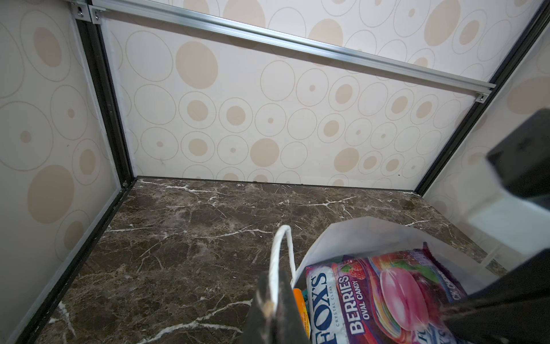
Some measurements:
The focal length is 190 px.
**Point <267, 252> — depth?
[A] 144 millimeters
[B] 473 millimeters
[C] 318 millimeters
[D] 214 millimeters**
[B] 473 millimeters

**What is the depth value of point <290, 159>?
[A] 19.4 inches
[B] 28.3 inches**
[B] 28.3 inches

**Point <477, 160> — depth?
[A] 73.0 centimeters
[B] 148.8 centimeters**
[A] 73.0 centimeters

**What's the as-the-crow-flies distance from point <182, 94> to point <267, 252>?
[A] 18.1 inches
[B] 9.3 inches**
[A] 18.1 inches

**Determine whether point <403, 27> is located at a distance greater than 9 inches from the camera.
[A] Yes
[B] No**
[A] Yes

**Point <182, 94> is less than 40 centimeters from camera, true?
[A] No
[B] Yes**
[A] No

